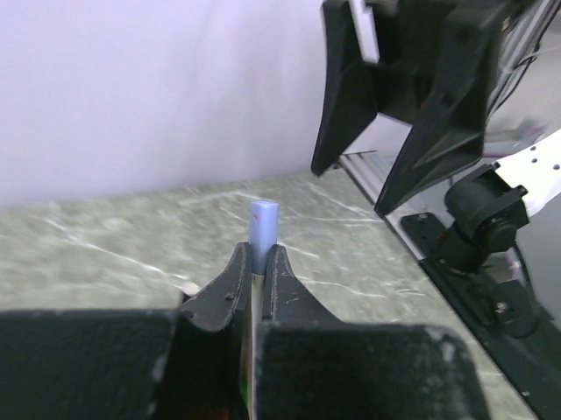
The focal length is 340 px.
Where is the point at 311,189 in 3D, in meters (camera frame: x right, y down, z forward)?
(0.056, -0.040, 0.598)

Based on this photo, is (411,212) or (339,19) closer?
(339,19)

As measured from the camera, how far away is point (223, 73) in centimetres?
49.3

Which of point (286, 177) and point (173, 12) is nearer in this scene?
point (173, 12)

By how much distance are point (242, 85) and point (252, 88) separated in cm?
1.8

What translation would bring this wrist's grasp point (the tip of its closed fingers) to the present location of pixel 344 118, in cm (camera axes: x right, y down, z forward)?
(5.6, -8.9, 11.0)

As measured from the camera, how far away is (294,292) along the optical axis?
91mm

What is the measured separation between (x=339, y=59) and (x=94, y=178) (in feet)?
1.449

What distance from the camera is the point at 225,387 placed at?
0.061 m

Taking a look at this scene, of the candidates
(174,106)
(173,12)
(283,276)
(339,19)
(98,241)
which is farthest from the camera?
(174,106)

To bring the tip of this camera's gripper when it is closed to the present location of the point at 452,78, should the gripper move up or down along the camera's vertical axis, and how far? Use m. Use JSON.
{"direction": "up", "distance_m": 0.089}

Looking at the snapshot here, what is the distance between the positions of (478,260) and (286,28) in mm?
415

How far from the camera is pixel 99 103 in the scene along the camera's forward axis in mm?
461

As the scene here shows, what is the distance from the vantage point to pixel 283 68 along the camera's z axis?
20.54 inches

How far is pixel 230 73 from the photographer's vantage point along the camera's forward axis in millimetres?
497

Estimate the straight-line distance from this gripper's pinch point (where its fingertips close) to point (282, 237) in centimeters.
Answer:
35.7

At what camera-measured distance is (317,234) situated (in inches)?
20.42

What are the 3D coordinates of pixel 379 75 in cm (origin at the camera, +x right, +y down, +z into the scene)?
(7.3, -10.0, 25.0)

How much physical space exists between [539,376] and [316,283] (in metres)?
0.273

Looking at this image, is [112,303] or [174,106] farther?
[174,106]

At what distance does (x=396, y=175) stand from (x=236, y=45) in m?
0.361

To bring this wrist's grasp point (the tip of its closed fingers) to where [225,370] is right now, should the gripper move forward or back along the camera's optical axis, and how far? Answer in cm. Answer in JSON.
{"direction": "back", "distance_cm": 9.4}

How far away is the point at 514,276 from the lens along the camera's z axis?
0.495 meters

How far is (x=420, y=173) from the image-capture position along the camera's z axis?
0.718 feet

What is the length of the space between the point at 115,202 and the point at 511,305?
57.5 centimetres

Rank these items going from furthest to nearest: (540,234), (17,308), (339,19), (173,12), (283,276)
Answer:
(540,234)
(173,12)
(17,308)
(339,19)
(283,276)

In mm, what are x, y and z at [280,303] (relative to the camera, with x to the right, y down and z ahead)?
(0, 22, 84)
